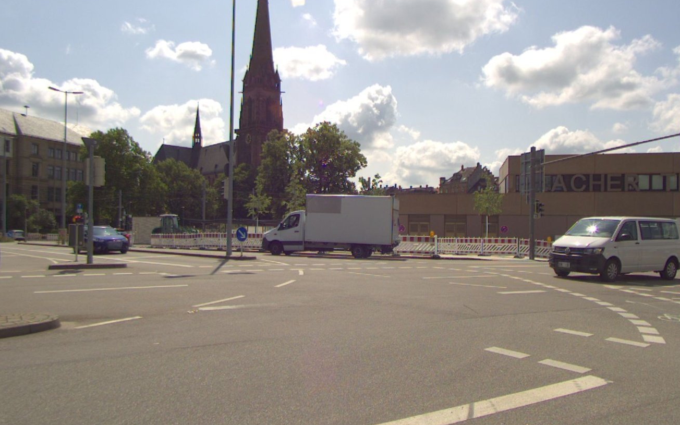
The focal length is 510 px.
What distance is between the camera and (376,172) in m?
37.7

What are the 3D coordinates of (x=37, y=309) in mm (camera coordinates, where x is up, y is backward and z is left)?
(-1441, -7807, 4681)

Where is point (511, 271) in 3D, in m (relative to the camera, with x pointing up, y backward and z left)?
(-1.81, -16.47, -5.45)

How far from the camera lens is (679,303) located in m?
10.3

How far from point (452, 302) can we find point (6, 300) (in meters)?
7.75

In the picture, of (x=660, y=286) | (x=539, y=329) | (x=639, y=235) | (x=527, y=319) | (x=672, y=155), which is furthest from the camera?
(x=672, y=155)

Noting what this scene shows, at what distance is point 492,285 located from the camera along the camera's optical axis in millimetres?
12580

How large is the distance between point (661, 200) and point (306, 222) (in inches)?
1174

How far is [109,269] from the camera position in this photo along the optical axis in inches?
545

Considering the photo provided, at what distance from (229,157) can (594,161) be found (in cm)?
3130

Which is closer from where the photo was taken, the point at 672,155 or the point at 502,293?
the point at 502,293

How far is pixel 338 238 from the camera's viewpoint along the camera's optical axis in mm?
25288

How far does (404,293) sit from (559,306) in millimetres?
2880

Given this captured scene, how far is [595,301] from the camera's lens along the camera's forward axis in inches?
409

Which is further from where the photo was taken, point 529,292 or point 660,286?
point 660,286

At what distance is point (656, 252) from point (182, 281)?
48.4 feet

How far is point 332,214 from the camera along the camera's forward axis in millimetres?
25320

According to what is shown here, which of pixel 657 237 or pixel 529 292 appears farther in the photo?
pixel 657 237

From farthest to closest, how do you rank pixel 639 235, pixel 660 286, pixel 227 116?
1. pixel 227 116
2. pixel 639 235
3. pixel 660 286

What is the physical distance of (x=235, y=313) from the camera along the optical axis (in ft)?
25.8

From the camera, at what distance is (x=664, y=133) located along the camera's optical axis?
23.1 m

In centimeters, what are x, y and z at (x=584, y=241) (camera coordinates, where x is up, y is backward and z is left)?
(-86, -1617, -762)

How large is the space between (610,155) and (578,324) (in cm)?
3770
